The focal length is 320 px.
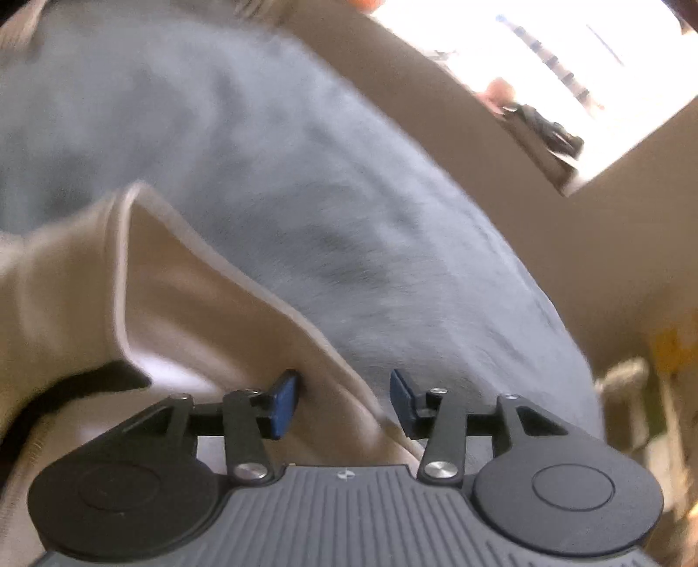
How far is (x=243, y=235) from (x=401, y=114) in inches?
43.78

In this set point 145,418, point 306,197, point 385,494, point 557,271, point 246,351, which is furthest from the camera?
point 557,271

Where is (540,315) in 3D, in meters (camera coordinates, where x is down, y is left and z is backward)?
(0.028, -0.330, -0.486)

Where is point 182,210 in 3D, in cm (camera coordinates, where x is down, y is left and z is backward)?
(-6.1, 11.2, -19.7)

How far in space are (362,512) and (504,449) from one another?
0.041m

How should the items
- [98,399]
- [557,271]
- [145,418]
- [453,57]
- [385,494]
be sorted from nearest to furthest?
[385,494] → [145,418] → [98,399] → [557,271] → [453,57]

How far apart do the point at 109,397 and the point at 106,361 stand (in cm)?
1.8

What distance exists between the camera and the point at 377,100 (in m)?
1.075

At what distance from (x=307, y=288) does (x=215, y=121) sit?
19.5 cm

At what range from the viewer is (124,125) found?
0.195 m

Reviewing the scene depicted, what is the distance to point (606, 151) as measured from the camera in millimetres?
856

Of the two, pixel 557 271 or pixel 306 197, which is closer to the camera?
pixel 306 197

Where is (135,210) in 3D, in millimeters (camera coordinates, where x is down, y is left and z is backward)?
(-38, 89, -113)

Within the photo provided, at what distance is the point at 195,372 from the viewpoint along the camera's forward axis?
0.133 m

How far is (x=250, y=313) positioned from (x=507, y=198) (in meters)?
1.193

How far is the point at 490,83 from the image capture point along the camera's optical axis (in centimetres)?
114.7

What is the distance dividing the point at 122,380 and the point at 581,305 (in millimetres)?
1418

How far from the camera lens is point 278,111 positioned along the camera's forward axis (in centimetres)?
33.6

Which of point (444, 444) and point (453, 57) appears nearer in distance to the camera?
point (444, 444)

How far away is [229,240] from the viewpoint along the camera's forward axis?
0.683ft

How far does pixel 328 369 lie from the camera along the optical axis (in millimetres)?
135

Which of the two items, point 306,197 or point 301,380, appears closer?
point 301,380

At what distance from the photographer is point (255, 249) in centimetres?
21.8
